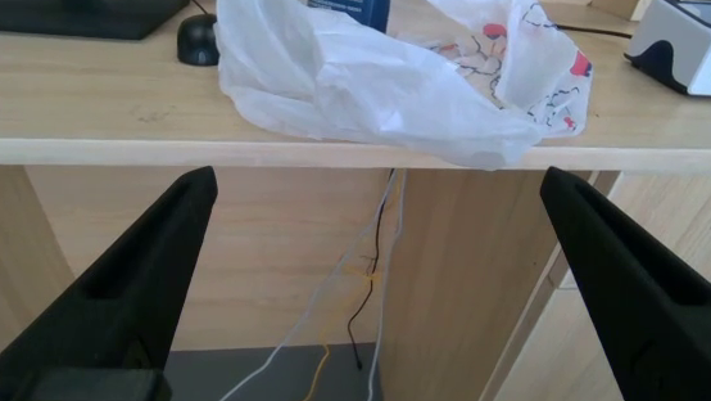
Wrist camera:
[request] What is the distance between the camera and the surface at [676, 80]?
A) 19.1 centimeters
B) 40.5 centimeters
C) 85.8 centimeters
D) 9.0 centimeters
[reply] B)
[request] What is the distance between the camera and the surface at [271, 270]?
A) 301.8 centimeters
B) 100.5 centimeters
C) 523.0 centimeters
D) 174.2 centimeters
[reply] B)
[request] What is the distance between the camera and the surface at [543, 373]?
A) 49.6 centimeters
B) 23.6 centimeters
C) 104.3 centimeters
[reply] A)
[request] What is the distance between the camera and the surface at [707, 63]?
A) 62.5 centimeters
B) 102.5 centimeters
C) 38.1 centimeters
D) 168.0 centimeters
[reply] C)
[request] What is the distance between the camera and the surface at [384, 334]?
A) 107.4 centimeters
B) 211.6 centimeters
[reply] A)
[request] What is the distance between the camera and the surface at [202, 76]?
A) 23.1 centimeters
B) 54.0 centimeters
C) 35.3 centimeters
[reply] C)
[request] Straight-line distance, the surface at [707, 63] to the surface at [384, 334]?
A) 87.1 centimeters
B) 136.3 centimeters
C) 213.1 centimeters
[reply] A)
